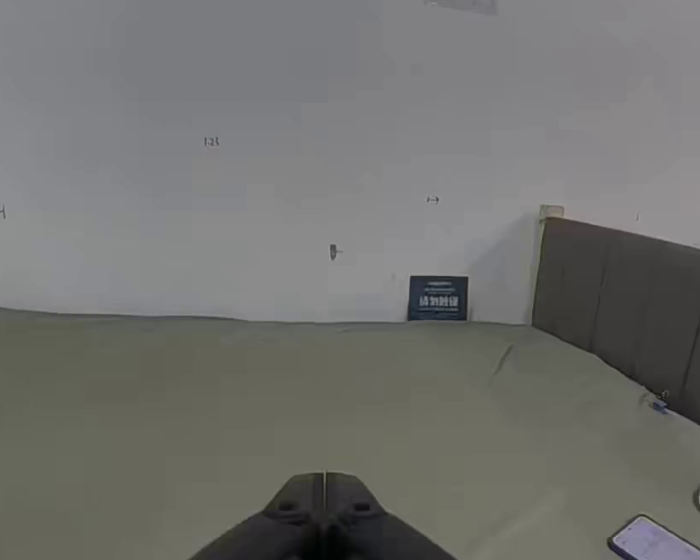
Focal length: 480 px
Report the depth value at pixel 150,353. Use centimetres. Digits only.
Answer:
95.4
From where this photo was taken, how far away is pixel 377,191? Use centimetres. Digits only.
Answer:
128.9
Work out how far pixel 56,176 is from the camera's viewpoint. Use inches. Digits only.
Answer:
45.1
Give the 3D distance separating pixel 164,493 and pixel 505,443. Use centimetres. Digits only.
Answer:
48.8
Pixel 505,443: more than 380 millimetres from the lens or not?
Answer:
yes
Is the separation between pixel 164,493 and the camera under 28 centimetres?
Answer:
no
